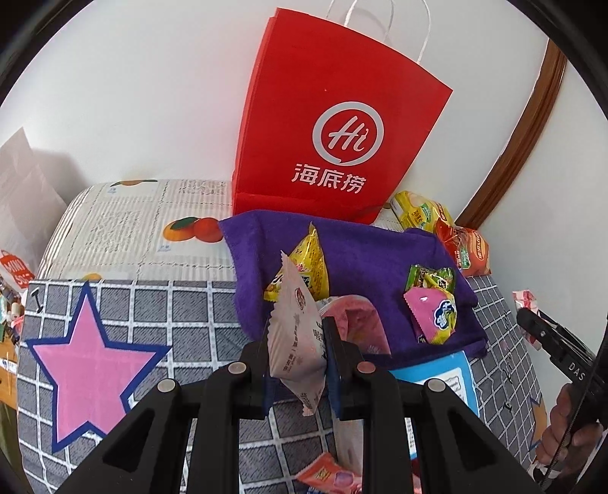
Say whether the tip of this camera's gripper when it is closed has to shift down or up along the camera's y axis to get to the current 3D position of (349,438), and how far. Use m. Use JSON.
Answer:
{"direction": "down", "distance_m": 0.106}

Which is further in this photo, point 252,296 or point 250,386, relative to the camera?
point 252,296

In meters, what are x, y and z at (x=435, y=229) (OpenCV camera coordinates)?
(0.271, -0.069, 0.406)

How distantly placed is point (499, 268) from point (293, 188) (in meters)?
0.674

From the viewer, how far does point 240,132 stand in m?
0.245

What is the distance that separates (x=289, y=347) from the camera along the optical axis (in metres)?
0.087

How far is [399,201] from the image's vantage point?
43.3cm

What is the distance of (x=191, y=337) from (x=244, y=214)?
150mm

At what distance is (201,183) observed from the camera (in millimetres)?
341

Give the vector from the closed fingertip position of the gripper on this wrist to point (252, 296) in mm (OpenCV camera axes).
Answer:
(-43, -5, 76)

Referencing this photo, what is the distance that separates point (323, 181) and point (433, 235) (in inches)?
9.09

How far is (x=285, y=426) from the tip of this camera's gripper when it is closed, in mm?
115

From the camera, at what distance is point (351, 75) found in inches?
6.58

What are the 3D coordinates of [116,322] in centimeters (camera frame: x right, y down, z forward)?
(-18.0, 5.7, 17.3)

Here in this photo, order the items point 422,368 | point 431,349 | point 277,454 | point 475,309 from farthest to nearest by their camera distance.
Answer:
point 475,309
point 431,349
point 422,368
point 277,454

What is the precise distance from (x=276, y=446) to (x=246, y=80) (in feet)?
1.393

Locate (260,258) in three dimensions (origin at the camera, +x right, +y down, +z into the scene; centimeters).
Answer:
(-4.1, -0.6, 24.0)

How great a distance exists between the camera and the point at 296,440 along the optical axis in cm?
16.3

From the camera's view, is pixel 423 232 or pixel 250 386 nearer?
pixel 250 386

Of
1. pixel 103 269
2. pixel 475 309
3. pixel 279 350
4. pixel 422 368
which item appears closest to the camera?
pixel 279 350

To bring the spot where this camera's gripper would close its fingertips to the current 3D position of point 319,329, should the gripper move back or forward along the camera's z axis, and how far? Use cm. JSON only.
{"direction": "back", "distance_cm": 2.8}

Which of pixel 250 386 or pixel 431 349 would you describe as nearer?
pixel 250 386

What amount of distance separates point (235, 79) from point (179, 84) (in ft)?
0.266

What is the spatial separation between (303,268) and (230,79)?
0.909 ft

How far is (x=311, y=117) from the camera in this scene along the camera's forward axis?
20.5cm

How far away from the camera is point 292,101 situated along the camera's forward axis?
0.187 metres

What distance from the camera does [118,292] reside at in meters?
0.187
